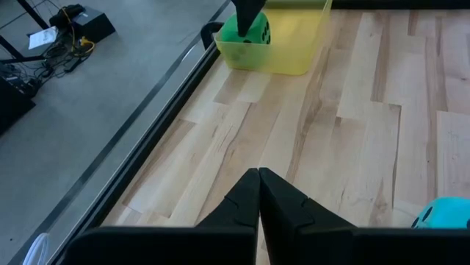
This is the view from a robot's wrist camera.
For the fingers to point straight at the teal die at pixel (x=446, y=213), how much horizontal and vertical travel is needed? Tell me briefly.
Just 16.5 centimetres right and 7.4 centimetres down.
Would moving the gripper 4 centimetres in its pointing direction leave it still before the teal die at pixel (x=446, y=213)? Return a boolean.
true
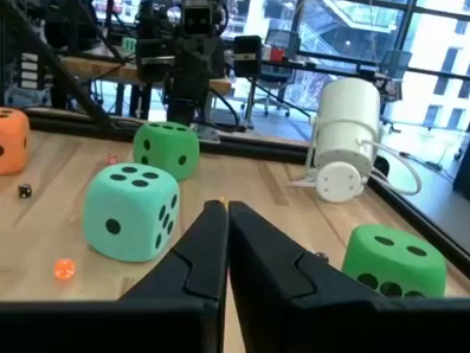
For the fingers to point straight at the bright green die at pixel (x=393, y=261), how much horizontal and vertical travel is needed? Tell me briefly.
Just 15.1 centimetres right and 13.5 centimetres down.
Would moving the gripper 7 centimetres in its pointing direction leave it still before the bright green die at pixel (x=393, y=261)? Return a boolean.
true
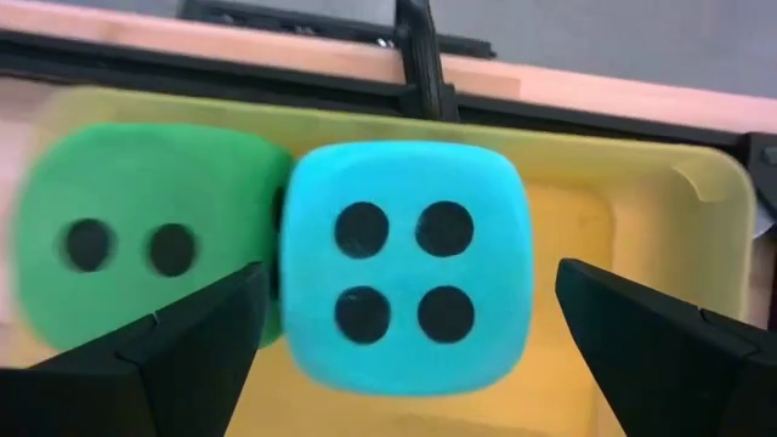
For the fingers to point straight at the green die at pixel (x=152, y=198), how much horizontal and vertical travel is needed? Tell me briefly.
Just 8.3 centimetres left and 1.8 centimetres up.
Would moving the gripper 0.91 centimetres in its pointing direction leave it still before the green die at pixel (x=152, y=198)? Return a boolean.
true
